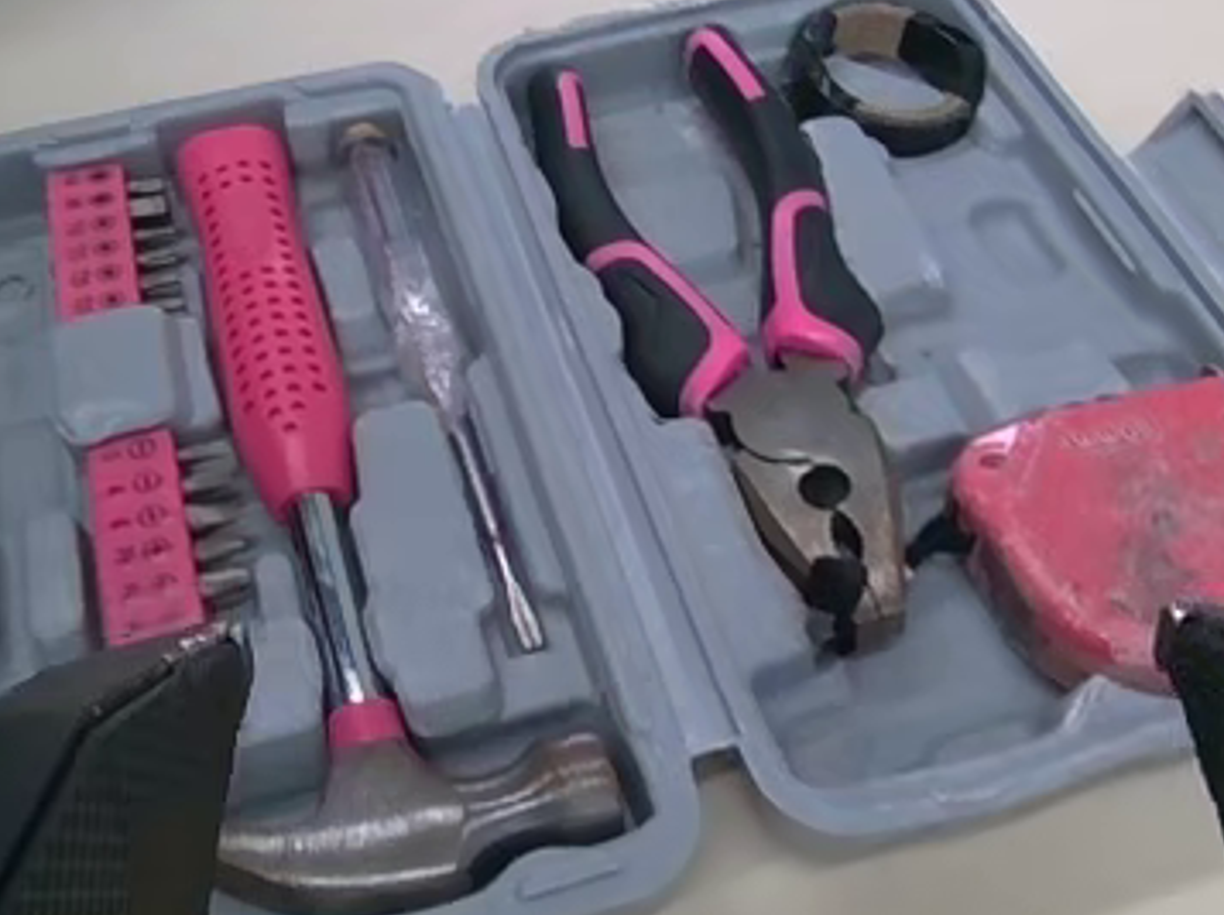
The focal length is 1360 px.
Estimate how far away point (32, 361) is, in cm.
26.9
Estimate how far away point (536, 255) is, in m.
0.273
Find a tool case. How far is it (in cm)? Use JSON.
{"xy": [1044, 269], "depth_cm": 27.3}
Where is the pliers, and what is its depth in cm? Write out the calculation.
Pixel: (810, 457)
Opposite edges: (641, 388), (856, 283)
Apparent size = √((856 − 641)² + (388 − 283)²) = 239 px
Actual size ≈ 4.6 cm
Depth = focal length × actual size / apparent size = 1360 × 4.6 / 239 = 26.2 cm
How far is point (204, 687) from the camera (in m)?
0.094
